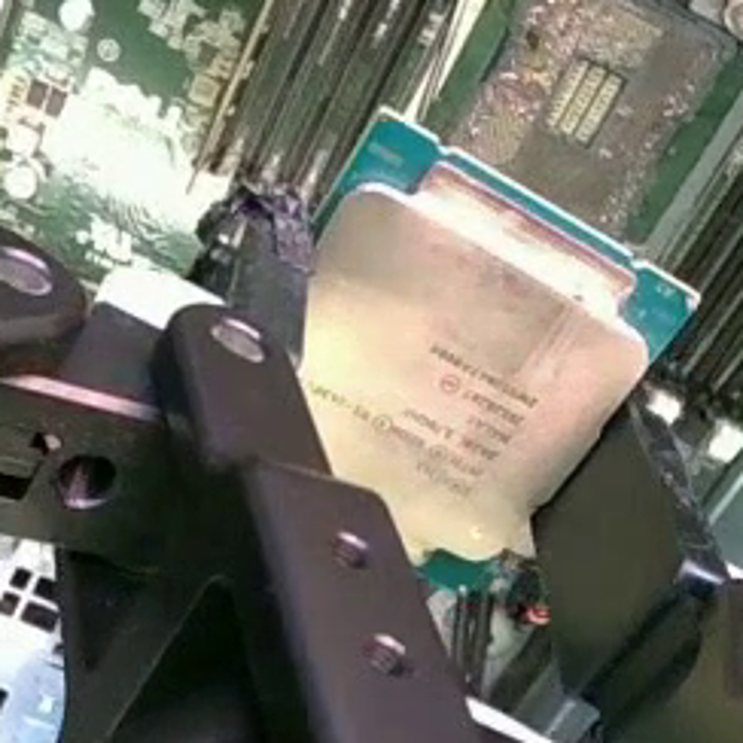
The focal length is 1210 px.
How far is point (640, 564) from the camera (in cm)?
13.7
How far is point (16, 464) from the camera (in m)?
0.10
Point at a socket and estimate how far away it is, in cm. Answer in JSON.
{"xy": [634, 35], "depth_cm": 28.8}
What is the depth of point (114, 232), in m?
0.32
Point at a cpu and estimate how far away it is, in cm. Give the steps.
Location: (464, 391)
Opposite edges: (310, 269), (591, 446)
Apparent size = √((591 − 310)² + (446 − 269)²) = 332 px
Actual size ≈ 4.2 cm
Depth = focal length × actual size ÷ apparent size = 1210 × 4.2 ÷ 332 = 15.3 cm
